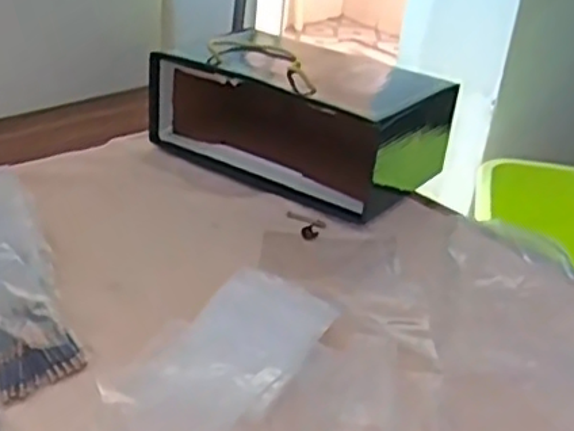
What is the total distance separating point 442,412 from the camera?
50.8 centimetres

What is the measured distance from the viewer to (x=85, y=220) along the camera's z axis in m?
0.649

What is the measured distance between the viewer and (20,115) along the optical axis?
0.988m

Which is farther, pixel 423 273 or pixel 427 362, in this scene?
pixel 423 273

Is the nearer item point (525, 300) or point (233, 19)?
point (525, 300)

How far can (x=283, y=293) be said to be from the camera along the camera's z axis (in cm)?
56.0

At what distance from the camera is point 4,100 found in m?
0.986

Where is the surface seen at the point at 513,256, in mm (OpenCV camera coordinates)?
(188, 34, 636)

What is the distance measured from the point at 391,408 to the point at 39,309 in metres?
0.256

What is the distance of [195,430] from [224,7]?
6.934ft

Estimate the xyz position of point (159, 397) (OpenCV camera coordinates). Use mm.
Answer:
(-83, 118, 488)

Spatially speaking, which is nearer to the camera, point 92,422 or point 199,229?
point 92,422

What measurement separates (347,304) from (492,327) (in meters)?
0.110

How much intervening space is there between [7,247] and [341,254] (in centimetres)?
27.6

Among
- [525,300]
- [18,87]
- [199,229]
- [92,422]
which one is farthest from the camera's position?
[18,87]

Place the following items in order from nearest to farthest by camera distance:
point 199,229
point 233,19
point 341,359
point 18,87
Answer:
point 341,359 < point 199,229 < point 18,87 < point 233,19

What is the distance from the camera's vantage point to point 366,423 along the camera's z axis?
1.600 ft

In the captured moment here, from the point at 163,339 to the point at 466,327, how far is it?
0.226m

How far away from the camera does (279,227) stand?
706mm

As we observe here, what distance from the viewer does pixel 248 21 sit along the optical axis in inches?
94.94

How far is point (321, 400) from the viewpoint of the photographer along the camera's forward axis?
499 millimetres

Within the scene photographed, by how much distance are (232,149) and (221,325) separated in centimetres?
30.6

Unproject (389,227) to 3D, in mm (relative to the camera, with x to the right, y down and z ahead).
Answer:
(95, 11, 710)
